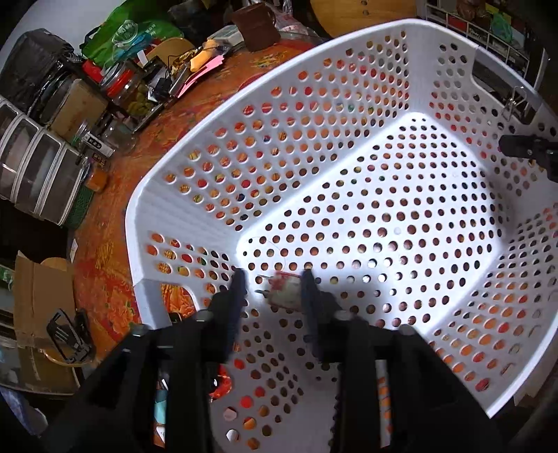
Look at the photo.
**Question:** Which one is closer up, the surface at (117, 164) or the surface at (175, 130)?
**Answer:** surface at (175, 130)

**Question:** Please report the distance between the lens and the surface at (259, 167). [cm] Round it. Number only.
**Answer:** 17

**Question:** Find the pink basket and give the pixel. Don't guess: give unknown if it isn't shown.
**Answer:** unknown

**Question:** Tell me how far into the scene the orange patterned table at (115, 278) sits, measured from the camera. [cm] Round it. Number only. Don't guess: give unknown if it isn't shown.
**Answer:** 31

